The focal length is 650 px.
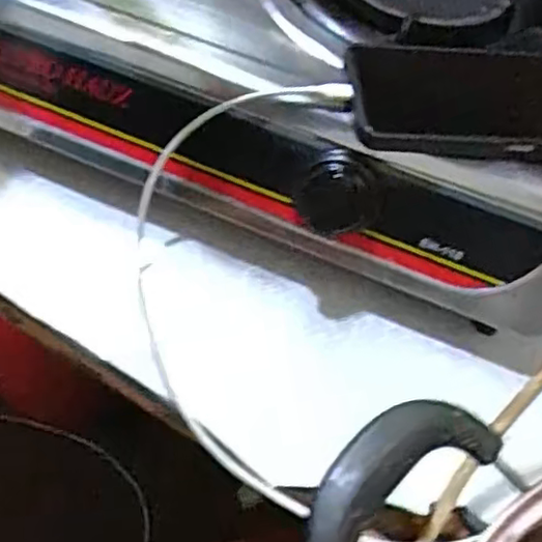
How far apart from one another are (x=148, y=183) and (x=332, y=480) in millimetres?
241

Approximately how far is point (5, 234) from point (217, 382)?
0.180 meters

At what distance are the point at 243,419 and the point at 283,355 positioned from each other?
51mm

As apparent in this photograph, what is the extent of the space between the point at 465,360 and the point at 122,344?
0.746 ft

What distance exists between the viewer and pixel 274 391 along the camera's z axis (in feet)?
1.494

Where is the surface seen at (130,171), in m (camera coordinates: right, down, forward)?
(-0.095, -0.066, 0.427)

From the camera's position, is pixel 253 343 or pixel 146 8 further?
pixel 253 343

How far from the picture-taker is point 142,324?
463 mm

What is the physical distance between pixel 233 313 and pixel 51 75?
0.204 m

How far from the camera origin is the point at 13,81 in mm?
415

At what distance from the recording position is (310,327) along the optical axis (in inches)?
17.67

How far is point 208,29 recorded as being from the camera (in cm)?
41.2

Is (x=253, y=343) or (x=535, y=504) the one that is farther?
(x=253, y=343)

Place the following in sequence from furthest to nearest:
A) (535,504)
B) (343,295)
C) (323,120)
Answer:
(343,295)
(323,120)
(535,504)

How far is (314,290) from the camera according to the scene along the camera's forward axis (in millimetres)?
445

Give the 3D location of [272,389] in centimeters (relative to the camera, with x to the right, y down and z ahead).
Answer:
(-0.1, 7.7, 45.6)

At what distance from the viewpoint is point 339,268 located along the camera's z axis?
433mm

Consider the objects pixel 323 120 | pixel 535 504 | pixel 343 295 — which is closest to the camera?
pixel 535 504

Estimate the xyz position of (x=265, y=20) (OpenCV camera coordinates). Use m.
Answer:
(-0.003, -0.169, 0.425)

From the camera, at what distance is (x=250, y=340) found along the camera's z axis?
1.503 feet

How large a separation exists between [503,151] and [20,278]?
1.063ft

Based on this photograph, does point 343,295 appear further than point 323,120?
Yes

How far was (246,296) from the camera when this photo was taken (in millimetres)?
454
